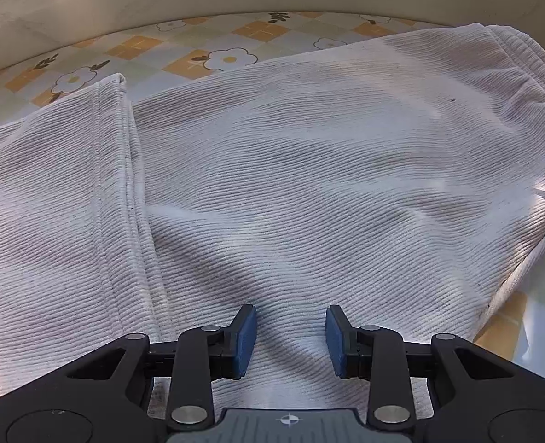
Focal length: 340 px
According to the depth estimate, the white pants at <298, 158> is 0.196 m from the camera.
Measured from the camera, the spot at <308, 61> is 0.255 m away.
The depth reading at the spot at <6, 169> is 0.170 m.
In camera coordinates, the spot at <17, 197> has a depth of 0.164 m.
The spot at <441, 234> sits 0.160 m from the camera.
